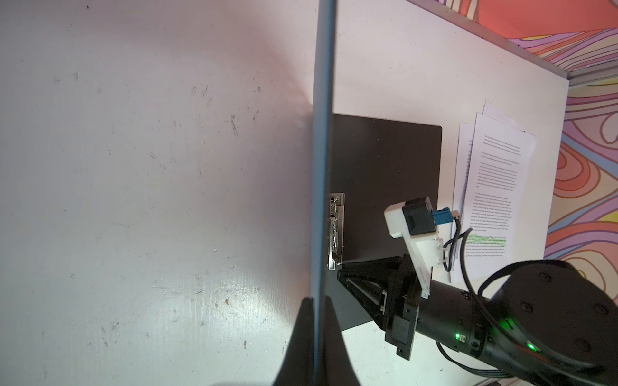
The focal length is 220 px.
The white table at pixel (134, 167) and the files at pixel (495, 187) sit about 62.3 cm from each other.
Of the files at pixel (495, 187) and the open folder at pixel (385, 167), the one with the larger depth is the files.
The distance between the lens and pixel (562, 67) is 55.0 cm.
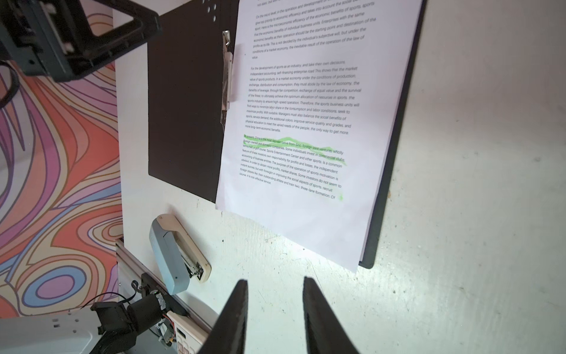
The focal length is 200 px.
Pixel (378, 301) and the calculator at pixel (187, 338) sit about 36.8 cm from each other.
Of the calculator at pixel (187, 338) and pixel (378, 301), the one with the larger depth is the calculator at pixel (187, 338).
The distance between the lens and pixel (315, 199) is 23.6 cm.
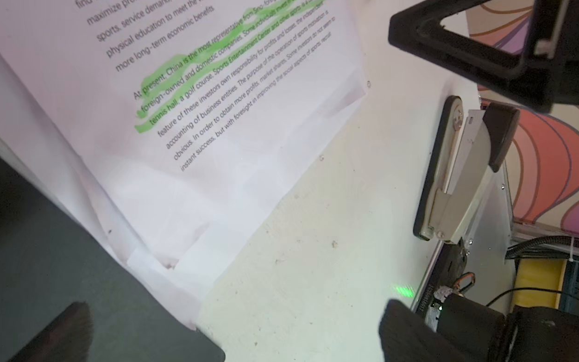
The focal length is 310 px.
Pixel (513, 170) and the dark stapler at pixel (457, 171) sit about 31.8 cm from each other.
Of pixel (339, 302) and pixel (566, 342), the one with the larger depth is pixel (566, 342).
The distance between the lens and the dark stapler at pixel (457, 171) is 37.3 cm.
